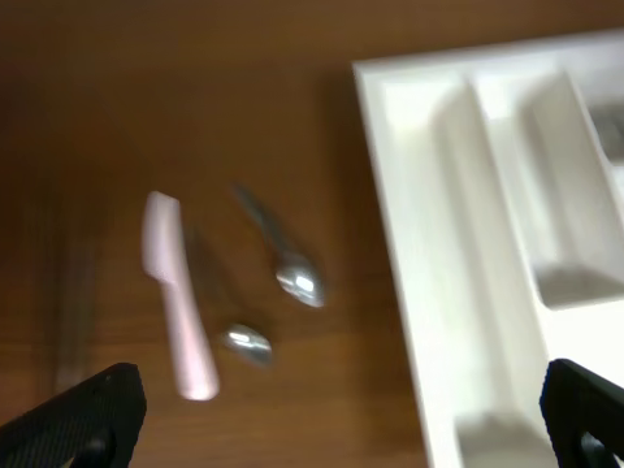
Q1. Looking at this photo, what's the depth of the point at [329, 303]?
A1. About 34.4 centimetres

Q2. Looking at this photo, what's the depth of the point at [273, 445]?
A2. About 31.5 centimetres

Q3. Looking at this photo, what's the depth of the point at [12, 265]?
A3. About 37.8 centimetres

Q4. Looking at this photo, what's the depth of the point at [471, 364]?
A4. About 31.9 centimetres

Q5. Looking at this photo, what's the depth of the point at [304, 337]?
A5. About 33.8 centimetres

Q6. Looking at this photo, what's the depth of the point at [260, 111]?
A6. About 40.7 centimetres

